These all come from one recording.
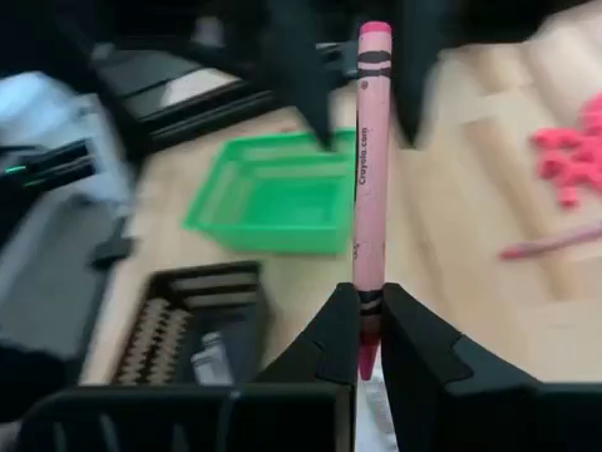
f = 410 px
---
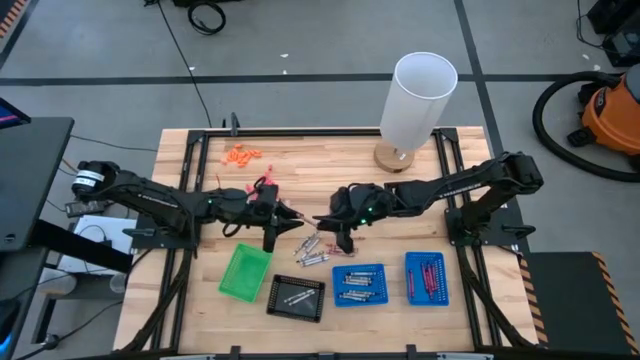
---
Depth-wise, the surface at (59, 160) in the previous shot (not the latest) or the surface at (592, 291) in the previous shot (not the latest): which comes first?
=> surface at (592, 291) in the previous shot (not the latest)
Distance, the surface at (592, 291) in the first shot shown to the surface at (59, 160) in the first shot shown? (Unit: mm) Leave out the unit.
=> 688
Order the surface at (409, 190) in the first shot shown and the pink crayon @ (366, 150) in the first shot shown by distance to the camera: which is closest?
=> pink crayon @ (366, 150) in the first shot shown
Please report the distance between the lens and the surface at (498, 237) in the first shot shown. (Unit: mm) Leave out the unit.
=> 308
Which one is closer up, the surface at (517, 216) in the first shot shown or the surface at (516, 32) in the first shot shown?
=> surface at (516, 32) in the first shot shown
